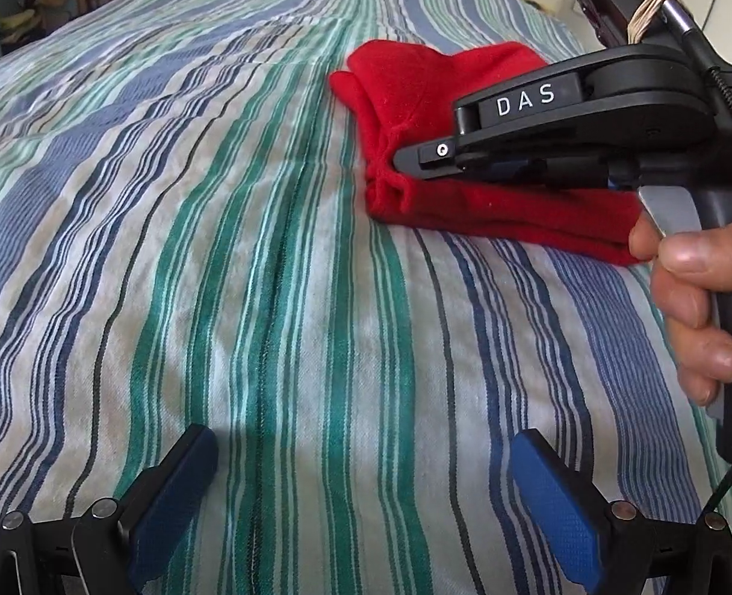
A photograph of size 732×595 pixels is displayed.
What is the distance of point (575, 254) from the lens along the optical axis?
0.623ft

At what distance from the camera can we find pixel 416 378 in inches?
4.95

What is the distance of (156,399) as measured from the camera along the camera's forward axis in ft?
0.344

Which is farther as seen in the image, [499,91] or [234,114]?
[234,114]

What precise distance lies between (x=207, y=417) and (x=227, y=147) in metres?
0.157

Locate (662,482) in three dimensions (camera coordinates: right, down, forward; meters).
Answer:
(0.131, 0.077, 0.110)

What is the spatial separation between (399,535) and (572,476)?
52mm

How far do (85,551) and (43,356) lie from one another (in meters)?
0.096

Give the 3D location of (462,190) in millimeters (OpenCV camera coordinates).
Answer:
(45, -50, 166)

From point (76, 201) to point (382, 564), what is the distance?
220 mm

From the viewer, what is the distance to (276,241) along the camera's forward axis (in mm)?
155

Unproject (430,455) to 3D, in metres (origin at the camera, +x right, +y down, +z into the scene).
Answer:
(0.021, 0.050, 0.109)

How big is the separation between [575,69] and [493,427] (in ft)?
0.390

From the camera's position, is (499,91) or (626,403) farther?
(626,403)

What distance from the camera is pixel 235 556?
80 millimetres

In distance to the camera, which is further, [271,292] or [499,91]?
[271,292]

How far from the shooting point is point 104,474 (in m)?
0.085

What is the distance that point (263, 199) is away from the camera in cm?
17.1

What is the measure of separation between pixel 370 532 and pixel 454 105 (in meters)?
0.139

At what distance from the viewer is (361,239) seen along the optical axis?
0.164m

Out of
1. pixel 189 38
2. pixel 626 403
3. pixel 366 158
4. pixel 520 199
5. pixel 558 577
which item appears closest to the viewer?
pixel 558 577

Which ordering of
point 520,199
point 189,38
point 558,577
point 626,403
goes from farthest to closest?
point 189,38 > point 520,199 > point 626,403 > point 558,577

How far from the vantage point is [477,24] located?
0.853 metres
